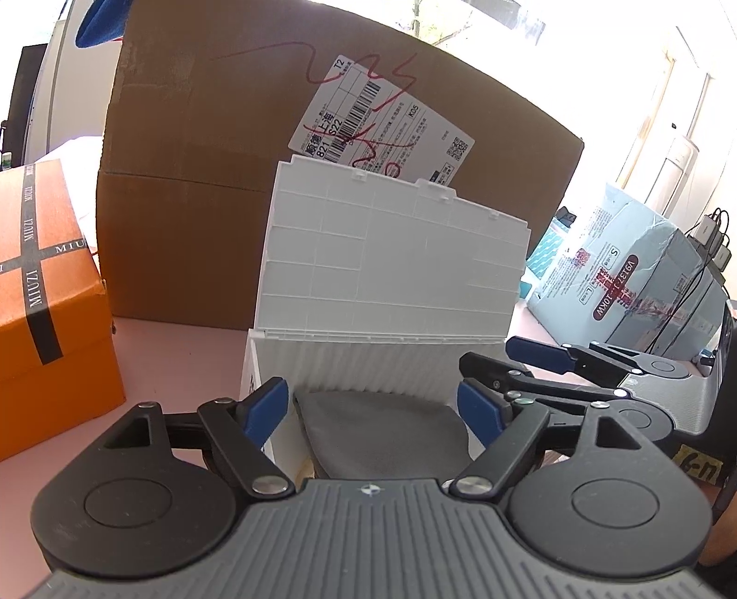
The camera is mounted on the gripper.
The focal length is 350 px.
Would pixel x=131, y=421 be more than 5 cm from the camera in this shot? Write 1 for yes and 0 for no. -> 1
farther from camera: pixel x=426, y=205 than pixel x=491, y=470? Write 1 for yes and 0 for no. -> 1
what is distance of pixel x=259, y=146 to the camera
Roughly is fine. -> 22 cm.
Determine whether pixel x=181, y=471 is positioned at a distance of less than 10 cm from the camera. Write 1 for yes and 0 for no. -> 1
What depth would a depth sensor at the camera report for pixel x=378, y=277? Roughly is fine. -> 22 cm.
